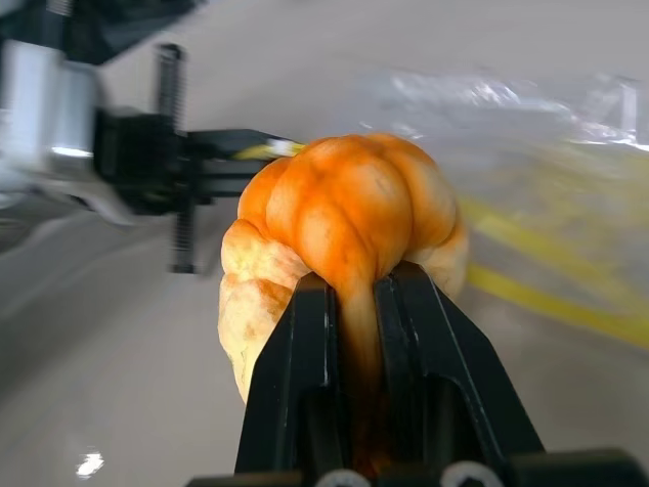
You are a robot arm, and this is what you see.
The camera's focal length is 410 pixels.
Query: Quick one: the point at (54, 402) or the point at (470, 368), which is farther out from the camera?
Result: Measured from the camera, the farther of the point at (470, 368) and the point at (54, 402) is the point at (54, 402).
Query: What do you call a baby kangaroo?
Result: A joey
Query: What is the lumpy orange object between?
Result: The black gripper jaws
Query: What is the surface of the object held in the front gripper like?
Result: Lumpy and bumpy
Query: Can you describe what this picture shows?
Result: Black gripper jaws hold a lumpy orange and pale object above a light grey surface, with another robot gripper on the left and a clear plastic bag with yellow stripes on the right.
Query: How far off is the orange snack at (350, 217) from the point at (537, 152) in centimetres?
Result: Measured in 3D, the distance from the point at (537, 152) to the orange snack at (350, 217) is 18.7 cm.
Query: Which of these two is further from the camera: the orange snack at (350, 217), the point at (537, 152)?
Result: Between the orange snack at (350, 217) and the point at (537, 152), the object deeper in the scene is the point at (537, 152).
